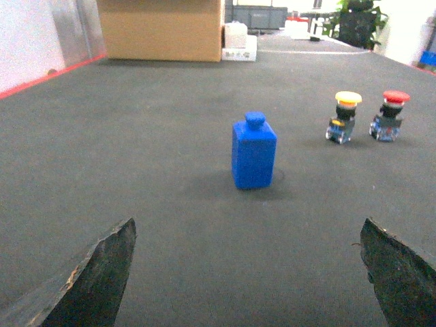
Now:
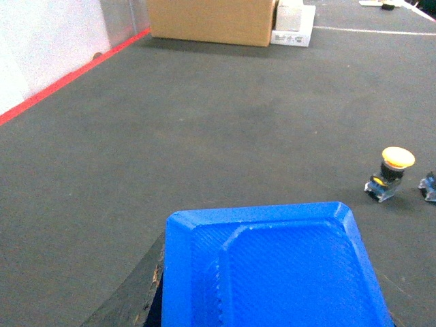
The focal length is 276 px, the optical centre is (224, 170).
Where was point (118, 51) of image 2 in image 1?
[74, 68]
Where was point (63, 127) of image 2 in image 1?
[21, 119]
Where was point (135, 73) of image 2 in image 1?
[95, 81]
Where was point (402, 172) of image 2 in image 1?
[354, 111]
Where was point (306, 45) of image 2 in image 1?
[254, 60]
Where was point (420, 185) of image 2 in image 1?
[370, 130]
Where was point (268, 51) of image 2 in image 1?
[220, 64]
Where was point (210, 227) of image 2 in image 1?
moved
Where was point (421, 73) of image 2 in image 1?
[352, 73]
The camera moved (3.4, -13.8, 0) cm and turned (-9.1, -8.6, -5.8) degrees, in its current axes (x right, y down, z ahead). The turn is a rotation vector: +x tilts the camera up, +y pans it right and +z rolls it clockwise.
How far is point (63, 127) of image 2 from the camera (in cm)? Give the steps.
Same point in image 1: (21, 119)
Lens distortion: small
Without the rotation = (21, 119) rotated by (9.1, 8.6, 5.8) degrees = (79, 61)
Disparity in y = 61 - 127 = -66 px
Pixels from centre = 61 - 170 = -109 px
Depth = (focal length * move down - pixels from centre * move ahead) / disparity = (276 * (-13.8) - (-109) * 0) / (-66) = (-3808.8 - 0) / (-66) = -3808.8 / (-66) = 57.7 cm
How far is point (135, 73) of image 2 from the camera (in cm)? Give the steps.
Same point in image 1: (95, 81)
Lens distortion: small
Without the rotation = (95, 81) rotated by (9.1, 8.6, 5.8) degrees = (147, 25)
Disparity in y = 25 - 73 = -48 px
Pixels from centre = 25 - 170 = -145 px
Depth = (focal length * move down - pixels from centre * move ahead) / disparity = (276 * (-13.8) - (-145) * 0) / (-48) = (-3808.8 - 0) / (-48) = -3808.8 / (-48) = 79.4 cm
